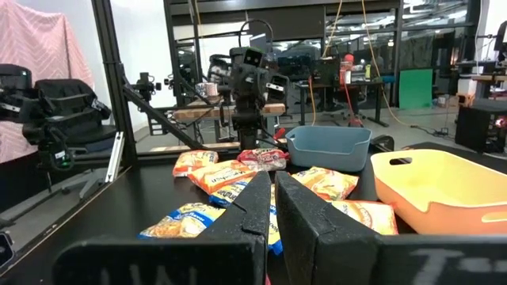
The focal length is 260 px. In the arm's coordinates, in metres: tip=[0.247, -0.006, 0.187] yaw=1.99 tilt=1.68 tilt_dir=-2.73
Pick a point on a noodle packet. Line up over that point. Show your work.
Noodle packet: pixel (184, 224)
Going straight down, the gripper lands: below the image
Error right in the image ~ -0.111 m
Error up in the image ~ 0.210 m
Image right, in the arm's axes = (cos(yaw), sin(yaw)) = (cos(1.99), sin(1.99)) = (-0.407, 0.913)
Image up, in the arm's axes = (-sin(yaw), cos(yaw)) = (-0.913, -0.407)
Move = error right * image right + error up * image up = -0.111 * (-0.407, 0.913) + 0.210 * (-0.913, -0.407) = (-0.147, -0.187) m
Target = tip + move = (0.247, -0.006) + (-0.147, -0.187) = (0.100, -0.193) m
Distance to move = sqrt((-0.147)**2 + (-0.187)**2) = 0.238 m
Lined up to begin with (within 0.02 m)? 0.238 >= 0.02, so no
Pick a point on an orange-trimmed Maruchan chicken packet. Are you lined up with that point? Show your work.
Orange-trimmed Maruchan chicken packet: pixel (214, 176)
Going straight down, the gripper lands: below the image
Error right in the image ~ -0.097 m
Error up in the image ~ 0.392 m
Image right, in the arm's axes = (cos(yaw), sin(yaw)) = (cos(1.99), sin(1.99)) = (-0.407, 0.913)
Image up, in the arm's axes = (-sin(yaw), cos(yaw)) = (-0.913, -0.407)
Move = error right * image right + error up * image up = -0.097 * (-0.407, 0.913) + 0.392 * (-0.913, -0.407) = (-0.318, -0.248) m
Target = tip + move = (0.247, -0.006) + (-0.318, -0.248) = (-0.071, -0.254) m
Distance to move = sqrt((-0.318)**2 + (-0.248)**2) = 0.403 m
Lined up (within 0.02 m)? 0.403 >= 0.02, so no
